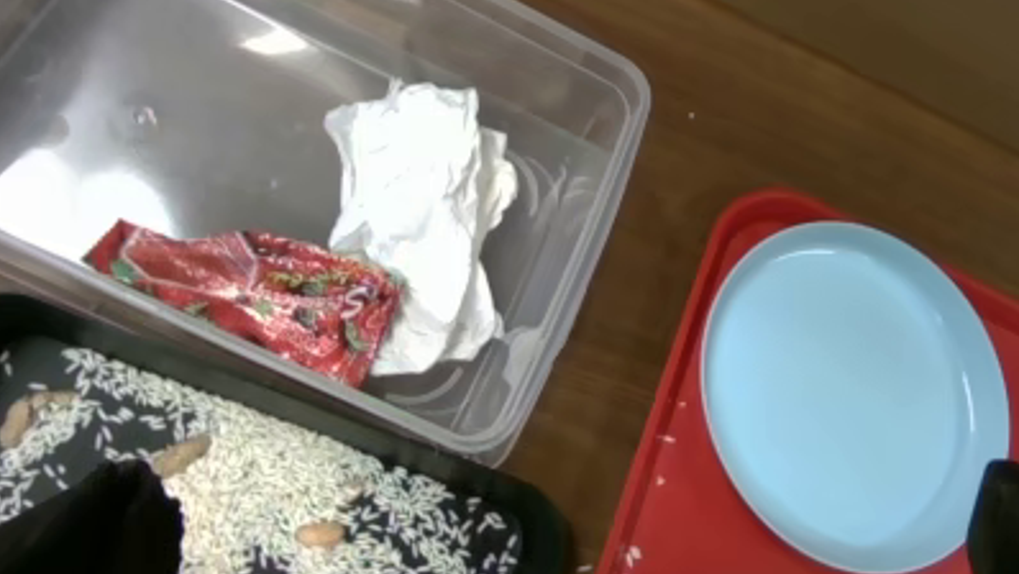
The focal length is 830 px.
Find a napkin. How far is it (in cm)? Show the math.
Pixel: (418, 196)
Edge pixels: (419, 85), (426, 369)
Size in the image = √((426 − 419)² + (369 − 85)²) = 284 px
Real size ≈ 13.7 cm
Depth = focal length × real size / size in the image = 830 × 13.7 / 284 = 40.0 cm
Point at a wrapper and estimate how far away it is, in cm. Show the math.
Pixel: (254, 290)
Edge pixels: (118, 221), (386, 336)
Size in the image = √((386 − 118)² + (336 − 221)²) = 292 px
Real size ≈ 13.7 cm
Depth = focal length × real size / size in the image = 830 × 13.7 / 292 = 38.9 cm
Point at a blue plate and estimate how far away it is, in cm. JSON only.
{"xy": [856, 398], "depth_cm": 46.0}
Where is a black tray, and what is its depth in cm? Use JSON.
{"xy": [497, 531], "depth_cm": 39.0}
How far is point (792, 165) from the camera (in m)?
0.509
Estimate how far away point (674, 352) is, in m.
0.440
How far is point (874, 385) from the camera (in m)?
0.465
